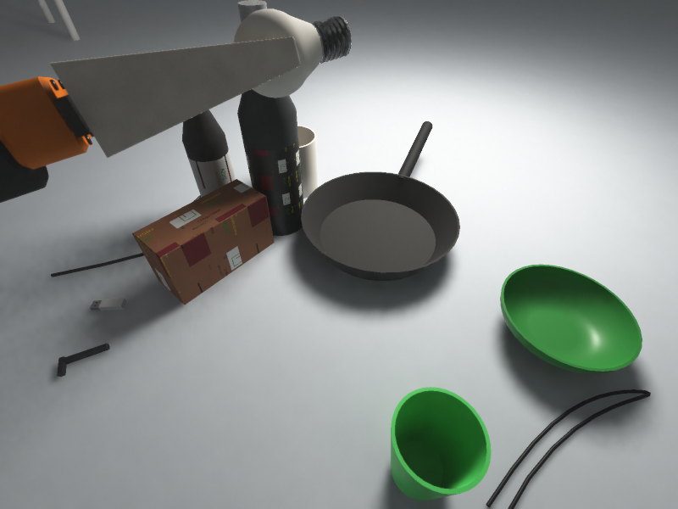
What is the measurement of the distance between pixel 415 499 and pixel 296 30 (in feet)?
1.24

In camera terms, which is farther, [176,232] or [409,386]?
[176,232]

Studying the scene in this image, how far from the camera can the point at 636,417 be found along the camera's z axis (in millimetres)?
358

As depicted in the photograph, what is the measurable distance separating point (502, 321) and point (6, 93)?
1.597ft

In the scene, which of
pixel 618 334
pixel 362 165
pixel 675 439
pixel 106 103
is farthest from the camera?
pixel 362 165

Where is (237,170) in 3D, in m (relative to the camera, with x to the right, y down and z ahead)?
(-0.204, -0.168, 0.686)

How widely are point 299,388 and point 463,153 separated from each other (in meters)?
0.61

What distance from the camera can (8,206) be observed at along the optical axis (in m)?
0.60

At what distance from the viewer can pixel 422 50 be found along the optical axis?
4.223 feet

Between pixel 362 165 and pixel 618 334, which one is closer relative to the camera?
pixel 618 334

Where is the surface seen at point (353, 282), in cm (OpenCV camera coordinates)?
(2.1, 4.0, 48.4)

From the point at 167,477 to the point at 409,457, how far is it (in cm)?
22.8

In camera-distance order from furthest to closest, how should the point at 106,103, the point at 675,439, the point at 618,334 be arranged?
1. the point at 618,334
2. the point at 675,439
3. the point at 106,103

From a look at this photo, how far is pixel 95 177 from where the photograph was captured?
66.4 centimetres

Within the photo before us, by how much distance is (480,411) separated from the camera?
0.36m

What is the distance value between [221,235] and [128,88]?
290 mm

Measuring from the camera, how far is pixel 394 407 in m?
0.36

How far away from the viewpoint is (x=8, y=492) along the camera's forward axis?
307 millimetres

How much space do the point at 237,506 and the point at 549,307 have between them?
1.399ft

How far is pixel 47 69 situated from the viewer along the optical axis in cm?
109.4

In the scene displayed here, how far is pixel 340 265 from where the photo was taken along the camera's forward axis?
0.47 meters

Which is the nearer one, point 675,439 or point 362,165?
point 675,439

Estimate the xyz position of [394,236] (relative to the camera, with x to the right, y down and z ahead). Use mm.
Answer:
(89, -29, 548)
